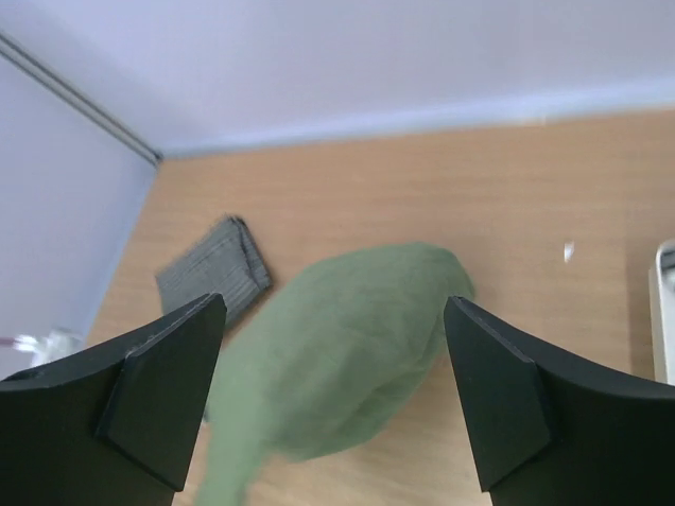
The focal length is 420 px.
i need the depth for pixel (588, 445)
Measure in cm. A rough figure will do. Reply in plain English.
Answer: Measured from the camera, pixel (588, 445) is 6 cm away.
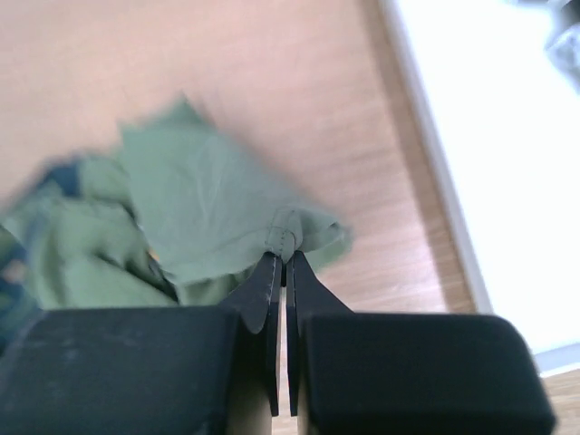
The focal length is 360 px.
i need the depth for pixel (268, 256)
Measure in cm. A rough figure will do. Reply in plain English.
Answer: Measured from the camera, pixel (268, 256) is 14 cm away.
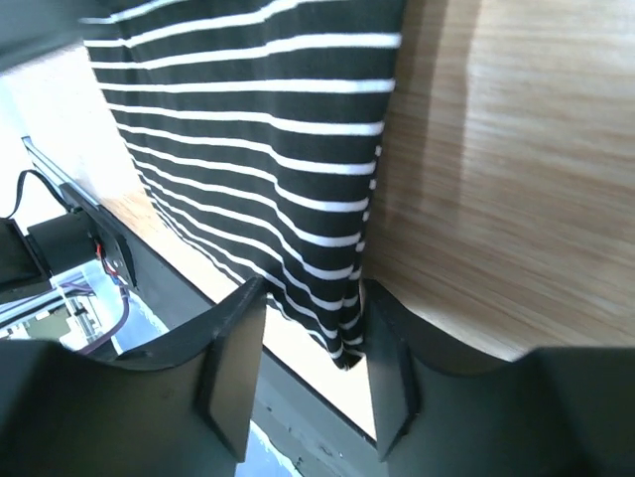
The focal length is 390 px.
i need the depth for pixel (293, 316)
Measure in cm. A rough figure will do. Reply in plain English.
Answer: Measured from the camera, pixel (293, 316) is 16 cm away.
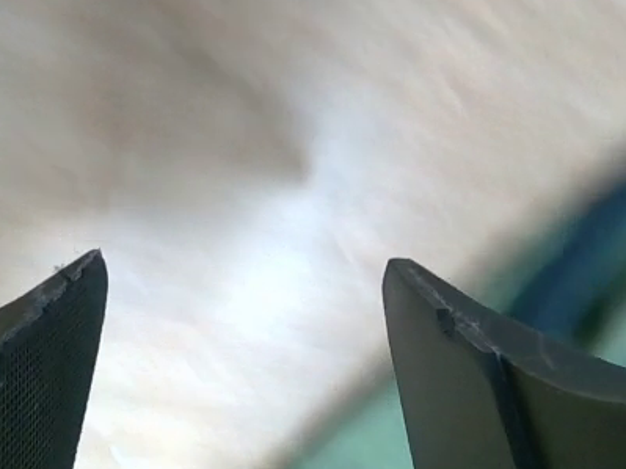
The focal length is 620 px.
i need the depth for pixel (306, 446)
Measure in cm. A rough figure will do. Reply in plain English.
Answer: Measured from the camera, pixel (306, 446) is 22 cm away.
